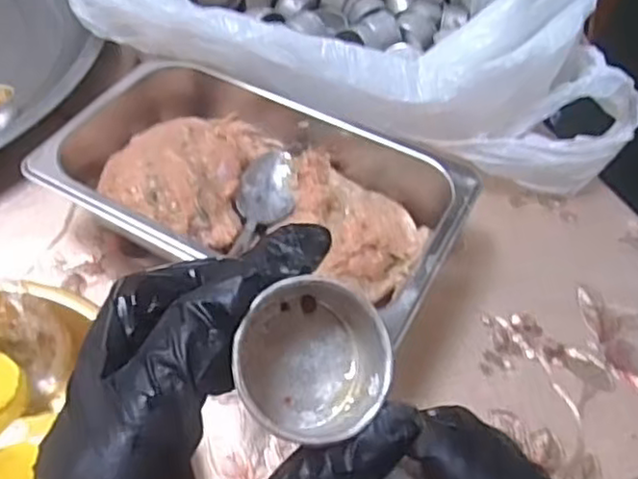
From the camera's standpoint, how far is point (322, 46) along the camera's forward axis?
465 mm

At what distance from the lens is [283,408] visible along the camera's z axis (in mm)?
205

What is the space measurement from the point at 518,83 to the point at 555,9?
0.212ft

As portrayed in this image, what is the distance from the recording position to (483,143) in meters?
0.505

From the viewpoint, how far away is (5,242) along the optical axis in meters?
0.463

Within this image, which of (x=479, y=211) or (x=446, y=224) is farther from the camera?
(x=479, y=211)

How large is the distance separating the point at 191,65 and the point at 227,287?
1.139 ft

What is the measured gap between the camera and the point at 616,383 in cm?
43.6

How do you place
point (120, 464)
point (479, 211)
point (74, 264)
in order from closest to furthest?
point (120, 464), point (74, 264), point (479, 211)

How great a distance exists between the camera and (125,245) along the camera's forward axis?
0.459m

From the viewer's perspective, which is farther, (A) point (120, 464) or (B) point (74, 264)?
(B) point (74, 264)

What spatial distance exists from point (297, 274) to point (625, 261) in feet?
1.231

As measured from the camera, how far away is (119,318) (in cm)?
19.1

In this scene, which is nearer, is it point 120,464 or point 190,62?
point 120,464

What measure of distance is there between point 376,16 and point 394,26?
0.019 metres

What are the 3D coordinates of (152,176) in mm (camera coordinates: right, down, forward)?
(-105, -40, 421)

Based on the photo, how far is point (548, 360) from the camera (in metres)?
0.443

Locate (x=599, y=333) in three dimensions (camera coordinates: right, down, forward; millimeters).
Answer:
(179, 59, 457)

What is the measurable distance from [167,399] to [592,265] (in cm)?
39.4

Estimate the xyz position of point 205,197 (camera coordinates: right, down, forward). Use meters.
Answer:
(-0.073, -0.027, 0.430)

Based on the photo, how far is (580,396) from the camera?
1.401ft

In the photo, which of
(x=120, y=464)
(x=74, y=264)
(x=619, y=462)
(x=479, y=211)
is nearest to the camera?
(x=120, y=464)

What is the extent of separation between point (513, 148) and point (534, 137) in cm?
2.5
